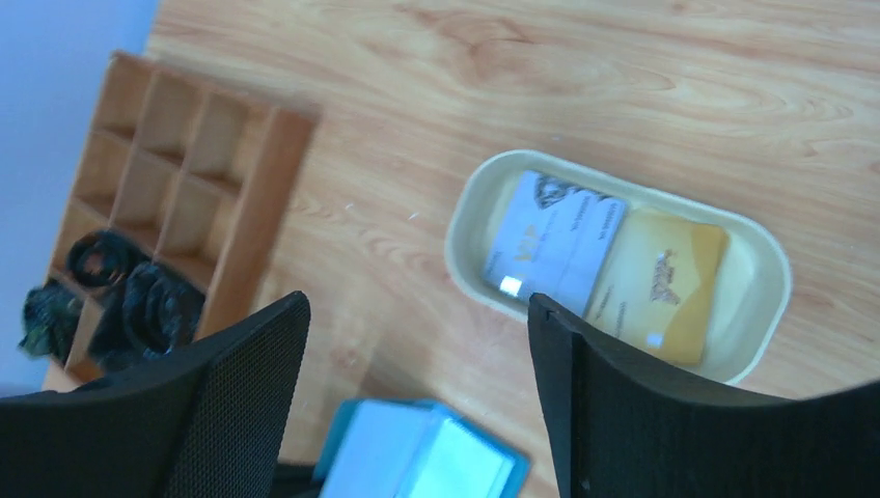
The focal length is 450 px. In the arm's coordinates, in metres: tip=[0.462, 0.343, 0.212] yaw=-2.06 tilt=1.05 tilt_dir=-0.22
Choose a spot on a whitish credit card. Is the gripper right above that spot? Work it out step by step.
Whitish credit card: pixel (560, 222)
Going straight down, the gripper lands at: (537, 304)
Gap right in the picture ≈ 0.020 m
Gap up in the picture ≈ 0.056 m
Picture right, in the arm's axes = (cos(yaw), sin(yaw)) = (cos(-2.06), sin(-2.06)) = (-0.470, -0.883)
Picture up, in the arm's axes = (-sin(yaw), cos(yaw)) = (0.883, -0.470)
Move = gap right · picture right + gap up · picture up = 0.020 · (-0.470, -0.883) + 0.056 · (0.883, -0.470) = (0.040, -0.044) m
Goal = tip + move = (0.462, 0.343) + (0.040, -0.044) = (0.502, 0.299) m
Distance to move = √(0.040² + (-0.044)²) = 0.059 m
Lined up (within 0.02 m)? 0.059 ≥ 0.02, so no
